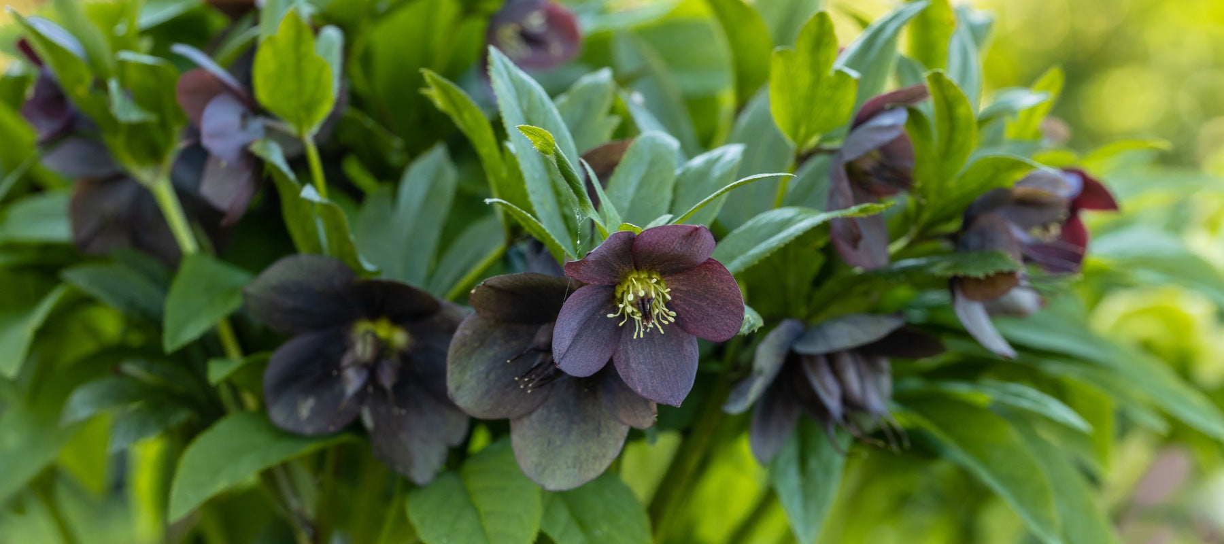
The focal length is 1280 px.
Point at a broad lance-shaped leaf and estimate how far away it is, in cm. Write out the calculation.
Location: (232, 457)
Opposite edges: (171, 487), (345, 435)
Span in the image = √((345 - 171)² + (487 - 435)²) = 182 px
Actual span ≈ 5.0 cm
Distance from the camera = focal length × actual span / span in the image = 1280 × 5.0 / 182 = 35.2 cm
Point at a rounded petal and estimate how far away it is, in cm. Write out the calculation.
Location: (567, 438)
Opposite edges: (523, 468), (606, 412)
Span in the image = √((606 - 523)² + (468 - 412)²) = 100 px
Actual span ≈ 2.5 cm
Distance from the camera = focal length × actual span / span in the image = 1280 × 2.5 / 100 = 32.0 cm
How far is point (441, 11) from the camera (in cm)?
43.8
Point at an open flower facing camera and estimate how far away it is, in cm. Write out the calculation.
Location: (359, 360)
Opposite edges: (266, 270), (449, 446)
Span in the image = √((449 - 266)² + (446 - 270)²) = 254 px
Actual span ≈ 7.2 cm
Distance from the camera = focal length × actual span / span in the image = 1280 × 7.2 / 254 = 36.3 cm
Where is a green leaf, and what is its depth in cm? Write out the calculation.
Location: (530, 160)
Opposite edges: (494, 48), (572, 251)
Span in the image = √((572 - 494)² + (251 - 48)²) = 217 px
Actual span ≈ 5.5 cm
Distance from the camera = focal length × actual span / span in the image = 1280 × 5.5 / 217 = 32.4 cm
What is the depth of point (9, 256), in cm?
42.1
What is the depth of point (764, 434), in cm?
35.5
